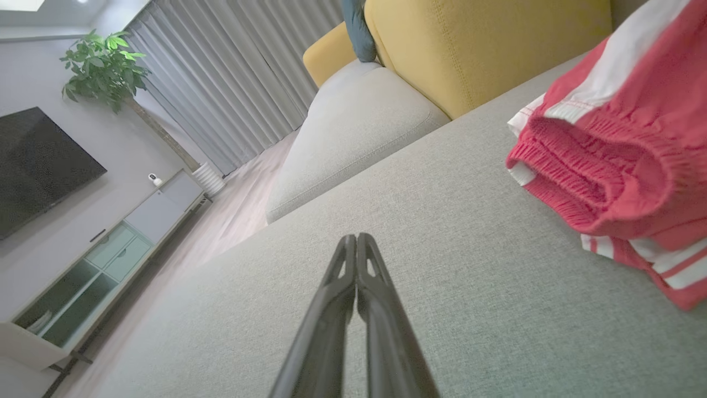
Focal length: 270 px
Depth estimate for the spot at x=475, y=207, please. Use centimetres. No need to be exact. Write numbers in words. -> twenty-six centimetres
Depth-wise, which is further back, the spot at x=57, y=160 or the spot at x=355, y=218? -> the spot at x=57, y=160
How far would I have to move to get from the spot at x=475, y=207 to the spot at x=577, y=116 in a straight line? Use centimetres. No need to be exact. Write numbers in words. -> eleven centimetres
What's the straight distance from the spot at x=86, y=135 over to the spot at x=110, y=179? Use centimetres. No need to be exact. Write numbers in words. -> forty-eight centimetres
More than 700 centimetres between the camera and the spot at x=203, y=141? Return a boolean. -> false
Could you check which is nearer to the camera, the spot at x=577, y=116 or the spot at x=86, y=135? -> the spot at x=577, y=116
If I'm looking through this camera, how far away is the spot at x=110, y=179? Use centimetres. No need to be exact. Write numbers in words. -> two hundred fifty-six centimetres
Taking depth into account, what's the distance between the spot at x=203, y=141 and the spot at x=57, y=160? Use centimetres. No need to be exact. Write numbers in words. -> one hundred ninety-two centimetres
